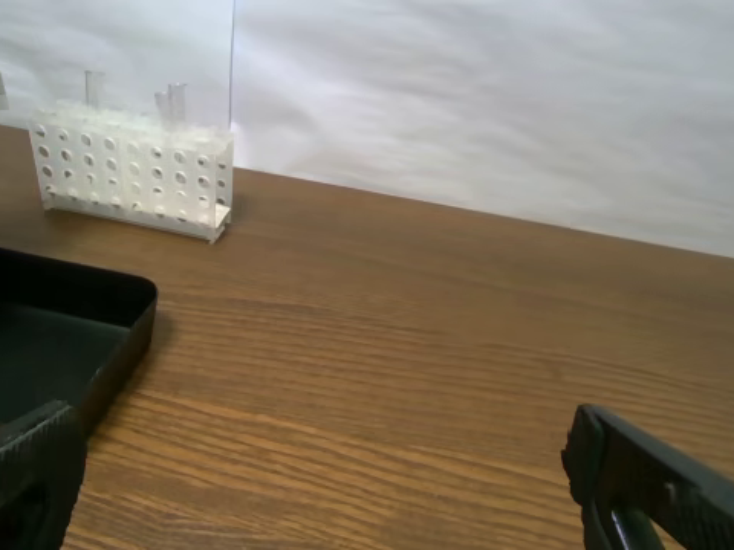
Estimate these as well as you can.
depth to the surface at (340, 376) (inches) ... 14.1
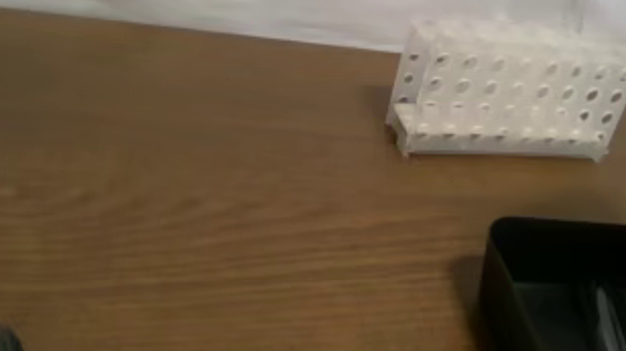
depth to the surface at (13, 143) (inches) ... 17.1
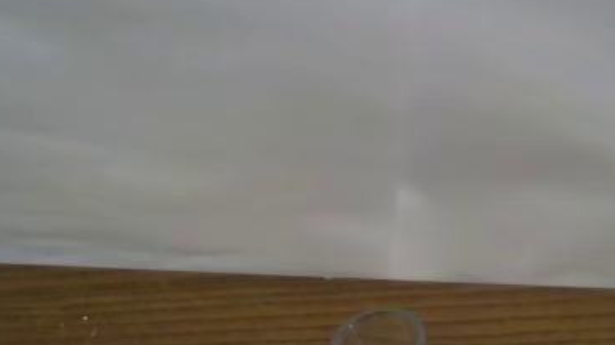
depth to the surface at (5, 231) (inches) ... 12.0
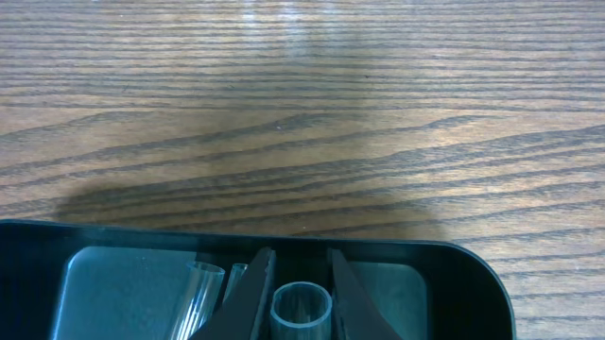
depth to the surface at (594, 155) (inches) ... 5.7
